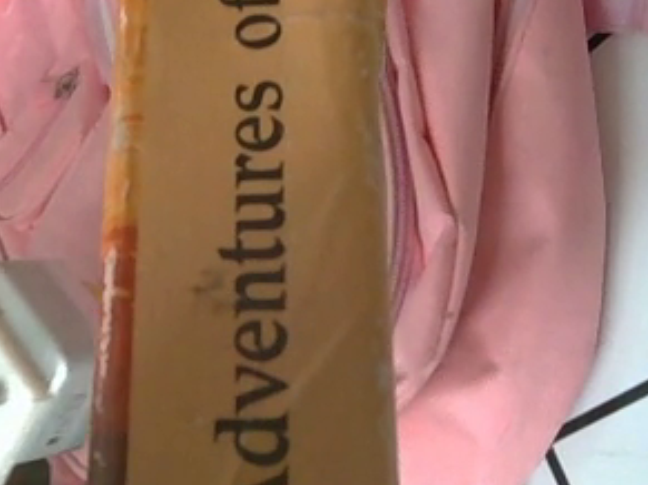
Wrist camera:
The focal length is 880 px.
Check whether the distance from the camera to the surface at (466, 330) exceeds 200 mm. Write 1 for yes and 0 for no.
1
Check whether the distance from the camera to the surface at (511, 330) exceeds 100 mm. Write 1 for yes and 0 for no.
1
Check whether the distance from the camera to the surface at (511, 34) exceeds 200 mm. Write 1 for yes and 0 for no.
1
Check whether the distance from the camera to the surface at (571, 368) exceeds 140 mm. Write 1 for yes and 0 for no.
1
Check whether the distance from the camera to the surface at (459, 439) exceeds 400 mm. Write 1 for yes and 0 for no.
0
Check whether the distance from the camera to the surface at (337, 119) exceeds 38 mm. Write 1 for yes and 0 for no.
1
